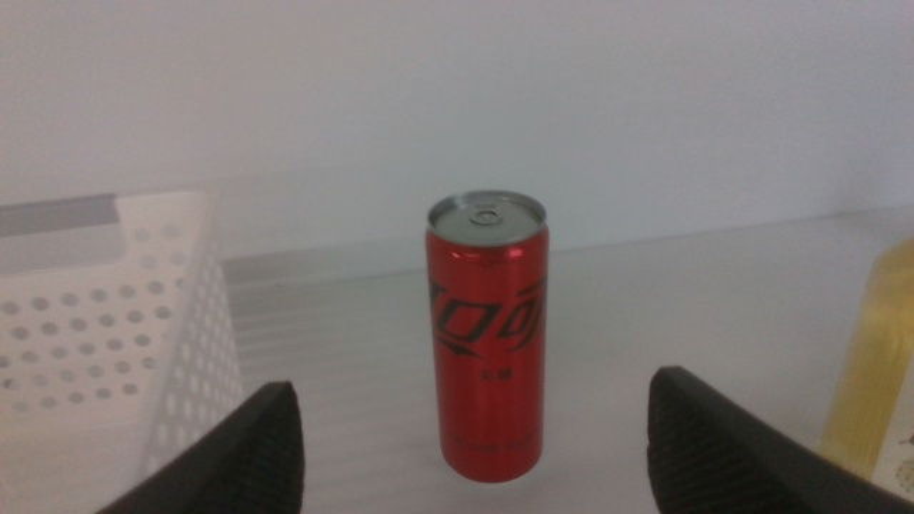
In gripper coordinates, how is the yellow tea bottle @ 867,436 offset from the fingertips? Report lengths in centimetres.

18.4 centimetres right, 11.0 centimetres down and 14.7 centimetres forward.

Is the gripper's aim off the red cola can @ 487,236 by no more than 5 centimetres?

yes

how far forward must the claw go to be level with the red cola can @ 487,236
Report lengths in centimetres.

About 16.3 centimetres along the axis.

